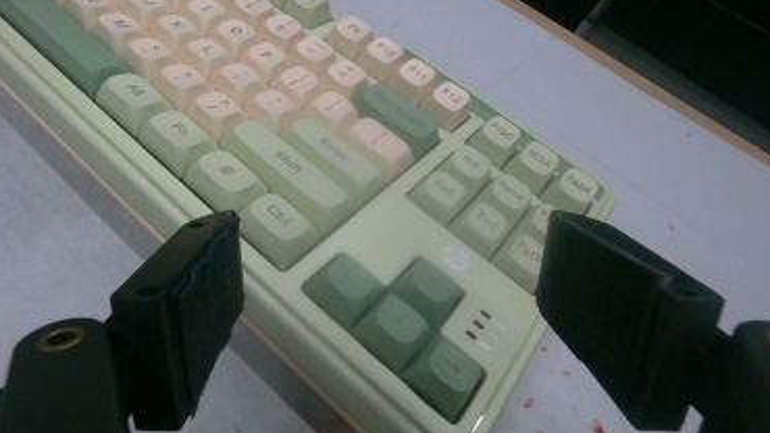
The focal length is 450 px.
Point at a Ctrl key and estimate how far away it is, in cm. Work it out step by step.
Pixel: (279, 232)
Edges: (251, 204), (302, 256)
Size in pixels = √((302 - 251)² + (256 - 204)²) = 73 px
Real size ≈ 2.2 cm
Depth = focal length × real size / size in pixels = 450 × 2.2 / 73 = 13.6 cm
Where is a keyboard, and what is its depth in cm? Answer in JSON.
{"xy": [232, 98], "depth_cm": 17.3}
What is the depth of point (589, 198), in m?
0.18
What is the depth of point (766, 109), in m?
1.27
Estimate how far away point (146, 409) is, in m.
0.07
